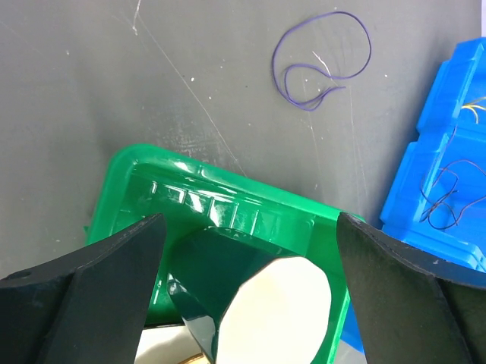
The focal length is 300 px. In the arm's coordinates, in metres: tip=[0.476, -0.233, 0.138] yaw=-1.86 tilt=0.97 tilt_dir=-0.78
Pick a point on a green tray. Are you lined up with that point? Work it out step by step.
Green tray: at (150, 180)
Going straight down, the gripper lands at: (172, 200)
Offset right in the image ~ -0.018 m
Offset up in the image ~ 0.016 m
Image right, in the arm's axes = (cos(yaw), sin(yaw)) = (cos(-1.86), sin(-1.86)) = (-0.285, -0.958)
Image up, in the arm's axes = (-sin(yaw), cos(yaw)) = (0.958, -0.285)
Move = offset right * image right + offset up * image up = -0.018 * (-0.285, -0.958) + 0.016 * (0.958, -0.285) = (0.020, 0.013) m
Target = tip + move = (0.476, -0.233) + (0.020, 0.013) = (0.496, -0.220) m
Length of the move = sqrt(0.020**2 + 0.013**2) = 0.024 m
Lined up (within 0.02 m)? 0.024 >= 0.02, so no
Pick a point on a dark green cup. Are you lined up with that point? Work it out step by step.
Dark green cup: at (252, 301)
Going straight down, the gripper lands at: (172, 200)
Offset right in the image ~ 0.003 m
Offset up in the image ~ -0.044 m
Image right, in the arm's axes = (cos(yaw), sin(yaw)) = (cos(-1.86), sin(-1.86)) = (-0.285, -0.958)
Image up, in the arm's axes = (-sin(yaw), cos(yaw)) = (0.958, -0.285)
Move = offset right * image right + offset up * image up = 0.003 * (-0.285, -0.958) + (-0.044) * (0.958, -0.285) = (-0.043, 0.010) m
Target = tip + move = (0.476, -0.233) + (-0.043, 0.010) = (0.433, -0.223) m
Length of the move = sqrt((-0.043)**2 + 0.010**2) = 0.044 m
Lined up (within 0.02 m)? 0.044 >= 0.02, so no
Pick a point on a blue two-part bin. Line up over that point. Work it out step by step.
Blue two-part bin: at (459, 83)
Going straight down, the gripper lands at: (172, 200)
Offset right in the image ~ 0.393 m
Offset up in the image ~ 0.140 m
Image right, in the arm's axes = (cos(yaw), sin(yaw)) = (cos(-1.86), sin(-1.86)) = (-0.285, -0.958)
Image up, in the arm's axes = (-sin(yaw), cos(yaw)) = (0.958, -0.285)
Move = offset right * image right + offset up * image up = 0.393 * (-0.285, -0.958) + 0.140 * (0.958, -0.285) = (0.022, -0.416) m
Target = tip + move = (0.476, -0.233) + (0.022, -0.416) = (0.498, -0.649) m
Length of the move = sqrt(0.022**2 + (-0.416)**2) = 0.417 m
Lined up before the move (within 0.02 m)? 0.417 >= 0.02, so no
